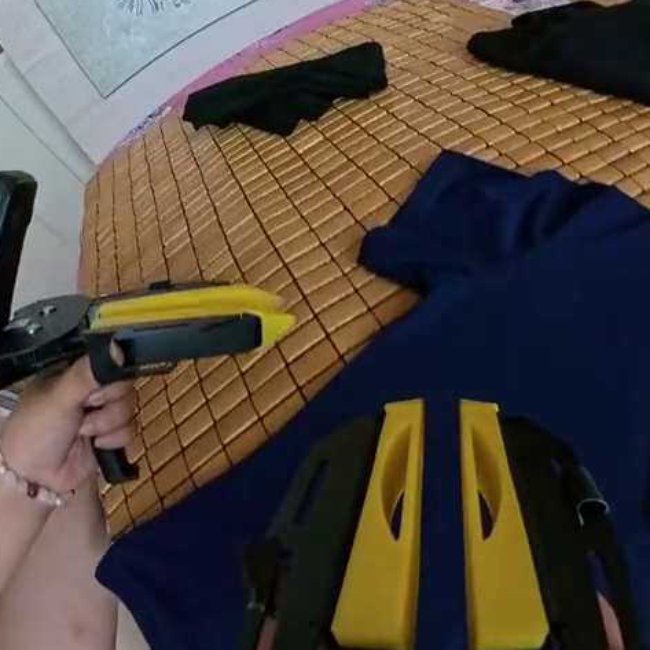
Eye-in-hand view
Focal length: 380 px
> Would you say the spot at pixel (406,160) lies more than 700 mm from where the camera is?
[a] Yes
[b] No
[b] No
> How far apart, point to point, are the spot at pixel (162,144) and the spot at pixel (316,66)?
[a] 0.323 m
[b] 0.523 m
[a] 0.323 m
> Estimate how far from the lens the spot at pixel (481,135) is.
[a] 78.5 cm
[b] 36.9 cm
[b] 36.9 cm
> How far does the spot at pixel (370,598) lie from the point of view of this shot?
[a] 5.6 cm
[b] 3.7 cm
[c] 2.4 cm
[a] 5.6 cm
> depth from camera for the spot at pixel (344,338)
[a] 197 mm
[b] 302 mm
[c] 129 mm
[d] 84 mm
[b] 302 mm
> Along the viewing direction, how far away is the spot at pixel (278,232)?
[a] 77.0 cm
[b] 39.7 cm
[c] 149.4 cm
[b] 39.7 cm
